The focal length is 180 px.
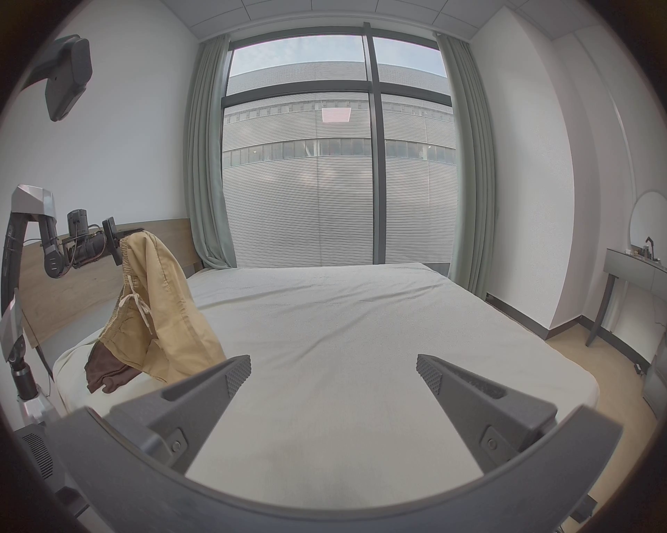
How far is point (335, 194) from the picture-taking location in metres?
1.49

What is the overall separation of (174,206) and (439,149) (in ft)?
7.56

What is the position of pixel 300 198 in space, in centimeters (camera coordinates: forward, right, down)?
(147.8, -28.3, -58.9)

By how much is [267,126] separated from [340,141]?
672mm

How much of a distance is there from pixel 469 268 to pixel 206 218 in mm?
2320

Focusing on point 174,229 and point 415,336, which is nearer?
point 415,336

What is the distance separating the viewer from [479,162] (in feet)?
3.78

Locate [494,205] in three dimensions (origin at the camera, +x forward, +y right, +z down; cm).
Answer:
(123.5, 146.5, -55.5)

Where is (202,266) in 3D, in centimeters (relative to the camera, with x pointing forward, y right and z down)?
(142.5, -119.2, -0.2)

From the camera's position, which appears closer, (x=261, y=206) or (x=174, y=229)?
(x=174, y=229)

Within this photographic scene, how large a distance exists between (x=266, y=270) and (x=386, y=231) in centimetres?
103.2

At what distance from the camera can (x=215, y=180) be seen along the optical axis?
48.75 inches

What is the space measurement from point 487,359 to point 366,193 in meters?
1.44

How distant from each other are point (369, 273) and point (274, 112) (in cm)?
163.1

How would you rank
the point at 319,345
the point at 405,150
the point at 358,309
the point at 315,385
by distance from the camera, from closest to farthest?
the point at 315,385 → the point at 319,345 → the point at 358,309 → the point at 405,150

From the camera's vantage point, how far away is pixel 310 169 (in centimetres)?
141.8

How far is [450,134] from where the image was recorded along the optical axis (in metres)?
1.24

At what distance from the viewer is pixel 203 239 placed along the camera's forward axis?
51.17 inches

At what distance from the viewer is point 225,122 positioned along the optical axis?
1.25 meters

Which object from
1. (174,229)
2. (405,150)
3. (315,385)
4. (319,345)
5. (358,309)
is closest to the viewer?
(315,385)

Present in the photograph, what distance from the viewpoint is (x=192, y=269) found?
50.86 inches

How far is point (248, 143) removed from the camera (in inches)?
51.77

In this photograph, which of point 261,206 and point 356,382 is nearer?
point 356,382
